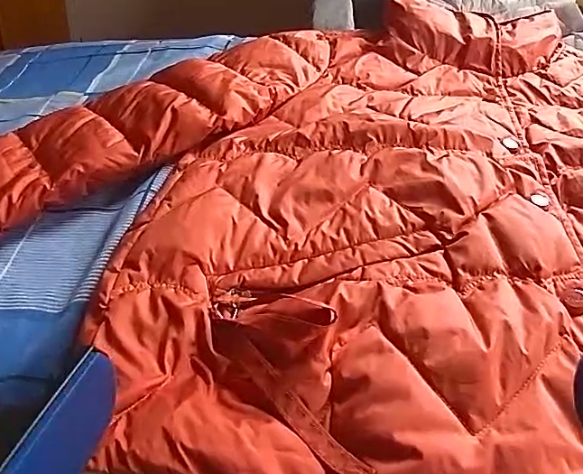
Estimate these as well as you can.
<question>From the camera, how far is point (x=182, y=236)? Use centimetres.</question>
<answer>29.4 centimetres</answer>
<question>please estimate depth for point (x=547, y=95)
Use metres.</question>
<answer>0.467 metres</answer>
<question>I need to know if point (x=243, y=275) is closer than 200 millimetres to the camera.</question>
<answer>nope</answer>
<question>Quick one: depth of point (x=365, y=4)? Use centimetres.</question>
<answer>113.4 centimetres</answer>
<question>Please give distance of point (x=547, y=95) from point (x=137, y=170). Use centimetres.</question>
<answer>36.6 centimetres</answer>
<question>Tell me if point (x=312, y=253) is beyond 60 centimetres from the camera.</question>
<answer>nope</answer>
